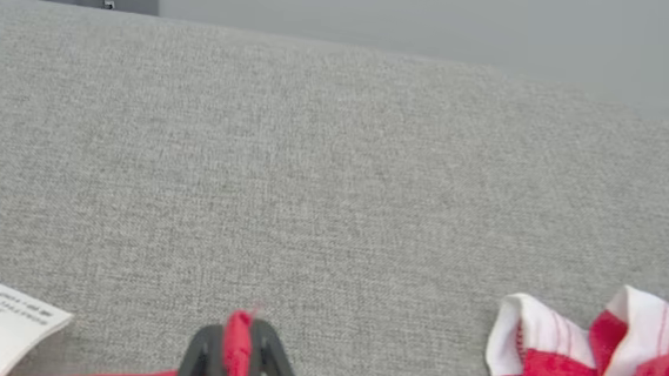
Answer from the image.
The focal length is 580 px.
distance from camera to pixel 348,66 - 26.8 cm
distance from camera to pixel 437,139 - 23.7 cm
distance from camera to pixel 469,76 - 28.7 cm
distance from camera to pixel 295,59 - 26.3 cm
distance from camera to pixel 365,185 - 20.4 cm
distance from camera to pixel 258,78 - 23.9 cm
